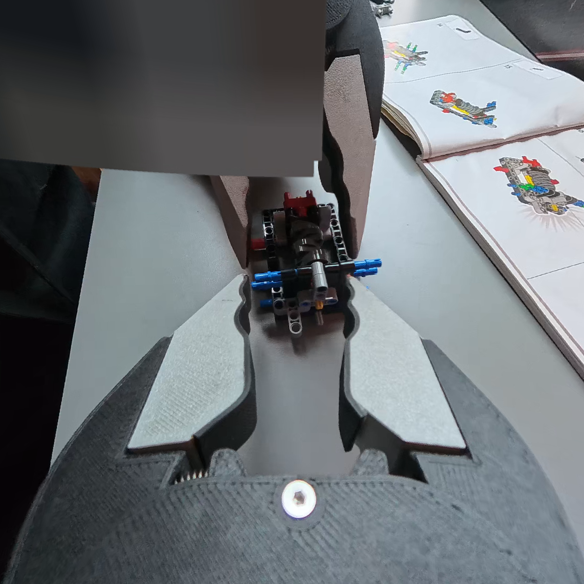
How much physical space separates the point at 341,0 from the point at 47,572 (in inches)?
8.51

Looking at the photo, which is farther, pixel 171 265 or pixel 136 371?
pixel 171 265

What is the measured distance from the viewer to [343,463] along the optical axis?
141 mm

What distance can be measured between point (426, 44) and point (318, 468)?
477 mm

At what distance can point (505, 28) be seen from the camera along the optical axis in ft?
1.258

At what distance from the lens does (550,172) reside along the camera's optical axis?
237 mm

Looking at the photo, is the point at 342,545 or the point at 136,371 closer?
the point at 342,545

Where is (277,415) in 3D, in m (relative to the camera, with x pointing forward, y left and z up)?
(0.154, 0.008, -0.070)

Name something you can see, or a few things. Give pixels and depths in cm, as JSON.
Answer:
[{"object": "blue pins", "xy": [367, 265], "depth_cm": 15.8}, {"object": "grey axle", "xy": [318, 278], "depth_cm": 15.3}, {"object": "instruction booklet", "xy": [507, 223], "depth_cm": 21.2}]

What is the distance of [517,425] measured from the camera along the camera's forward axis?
147 millimetres

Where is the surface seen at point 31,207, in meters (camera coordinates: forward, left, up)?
(0.192, 0.172, 0.054)

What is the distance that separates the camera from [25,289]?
174 mm

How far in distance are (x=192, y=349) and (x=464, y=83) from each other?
392 millimetres

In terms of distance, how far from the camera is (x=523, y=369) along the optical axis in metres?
0.162

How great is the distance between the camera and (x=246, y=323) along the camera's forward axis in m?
0.114

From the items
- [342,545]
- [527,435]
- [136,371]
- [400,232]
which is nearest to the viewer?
[342,545]

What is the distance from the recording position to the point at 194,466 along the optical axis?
2.45 inches

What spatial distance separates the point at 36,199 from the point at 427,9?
0.542 m
